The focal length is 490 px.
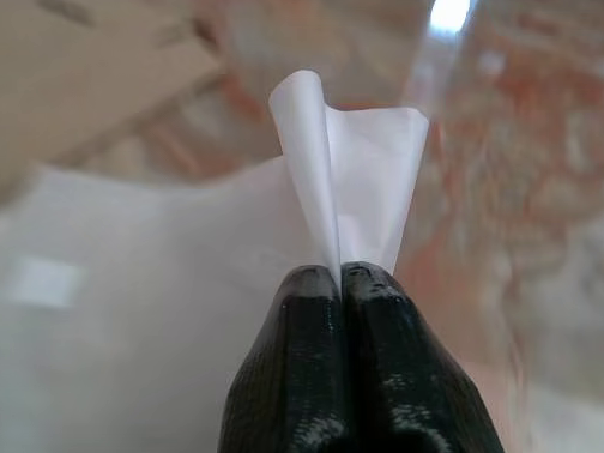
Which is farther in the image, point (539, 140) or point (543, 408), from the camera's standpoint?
point (539, 140)

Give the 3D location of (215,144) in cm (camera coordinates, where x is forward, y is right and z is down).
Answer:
(19.8, -3.5, -3.3)

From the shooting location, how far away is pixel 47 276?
0.132 meters

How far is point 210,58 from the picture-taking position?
24.6cm

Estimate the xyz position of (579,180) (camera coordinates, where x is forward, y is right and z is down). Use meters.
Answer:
(0.230, 0.130, -0.022)

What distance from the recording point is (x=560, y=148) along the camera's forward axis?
0.251 m

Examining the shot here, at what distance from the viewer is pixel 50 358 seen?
4.49 inches

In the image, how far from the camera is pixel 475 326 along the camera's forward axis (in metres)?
0.151

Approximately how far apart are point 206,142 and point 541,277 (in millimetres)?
137

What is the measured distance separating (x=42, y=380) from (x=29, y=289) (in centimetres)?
2.9

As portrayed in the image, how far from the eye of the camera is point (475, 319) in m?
0.153

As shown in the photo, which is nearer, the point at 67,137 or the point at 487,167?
the point at 67,137

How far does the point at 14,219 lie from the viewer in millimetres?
147

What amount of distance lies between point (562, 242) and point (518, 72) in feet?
0.561

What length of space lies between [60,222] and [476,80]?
0.249m

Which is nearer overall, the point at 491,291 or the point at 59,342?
the point at 59,342

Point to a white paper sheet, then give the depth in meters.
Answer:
[126, 320], 0.124 meters

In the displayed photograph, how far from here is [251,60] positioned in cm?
26.4
